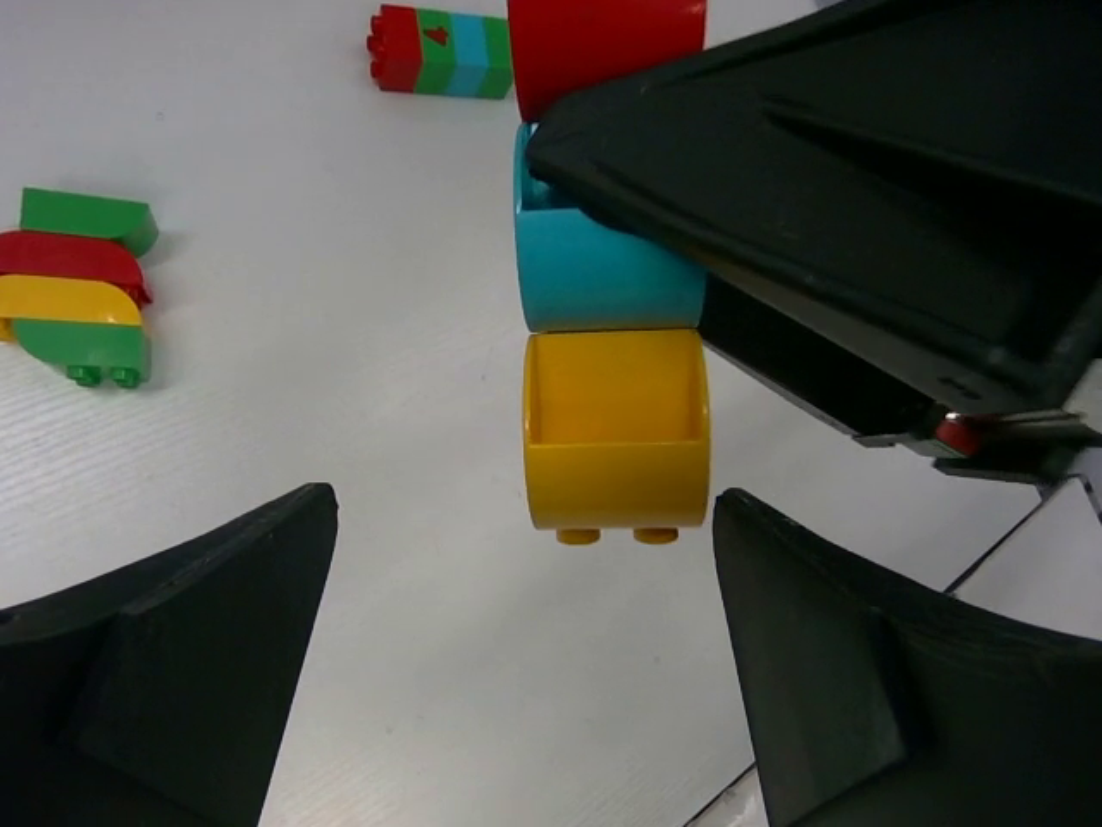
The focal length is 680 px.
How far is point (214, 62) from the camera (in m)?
0.349
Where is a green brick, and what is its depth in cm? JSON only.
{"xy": [438, 55], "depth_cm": 36.4}
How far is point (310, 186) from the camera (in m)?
0.360
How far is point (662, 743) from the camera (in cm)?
39.5
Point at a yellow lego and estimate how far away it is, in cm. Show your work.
Position in the image: (617, 429)
Edges: (614, 333), (618, 528)
Span in the image = √((618 - 614)² + (528 - 333)²) = 195 px
True span ≈ 3.6 cm
Depth = focal length · true span / span in the image = 680 · 3.6 / 195 = 12.6 cm
